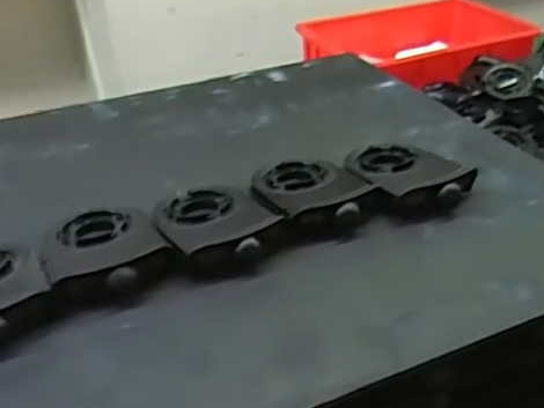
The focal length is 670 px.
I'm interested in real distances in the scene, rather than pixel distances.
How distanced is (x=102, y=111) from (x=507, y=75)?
1.384 feet

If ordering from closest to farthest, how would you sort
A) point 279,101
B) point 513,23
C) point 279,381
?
point 279,381
point 279,101
point 513,23

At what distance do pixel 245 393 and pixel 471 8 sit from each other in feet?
2.82

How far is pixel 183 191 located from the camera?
0.41 meters

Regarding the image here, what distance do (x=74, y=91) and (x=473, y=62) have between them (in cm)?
113.1

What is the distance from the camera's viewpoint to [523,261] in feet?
1.10

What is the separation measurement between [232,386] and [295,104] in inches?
11.37

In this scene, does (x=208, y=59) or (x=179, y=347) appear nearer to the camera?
(x=179, y=347)

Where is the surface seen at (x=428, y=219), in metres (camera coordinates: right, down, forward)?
(0.089, 0.009, 0.377)

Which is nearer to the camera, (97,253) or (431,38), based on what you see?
(97,253)

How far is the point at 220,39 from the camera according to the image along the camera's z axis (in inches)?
50.47

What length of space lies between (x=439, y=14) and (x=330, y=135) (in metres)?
0.62

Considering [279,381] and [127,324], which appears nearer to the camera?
[279,381]

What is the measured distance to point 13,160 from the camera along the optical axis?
46.4cm

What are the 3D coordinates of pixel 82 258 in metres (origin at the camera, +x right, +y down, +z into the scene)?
(-0.093, 0.027, 0.341)

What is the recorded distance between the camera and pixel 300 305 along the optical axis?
1.036ft

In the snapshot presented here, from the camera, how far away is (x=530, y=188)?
0.39 meters

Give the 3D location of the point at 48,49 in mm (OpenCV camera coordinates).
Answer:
(-546, -380, 1680)

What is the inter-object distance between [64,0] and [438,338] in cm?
156.4

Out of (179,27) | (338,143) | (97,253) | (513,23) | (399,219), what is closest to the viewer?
(97,253)

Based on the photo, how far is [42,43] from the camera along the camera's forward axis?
1668 millimetres

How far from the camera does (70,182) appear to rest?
1.410 ft

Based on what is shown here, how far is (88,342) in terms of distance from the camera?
304 mm
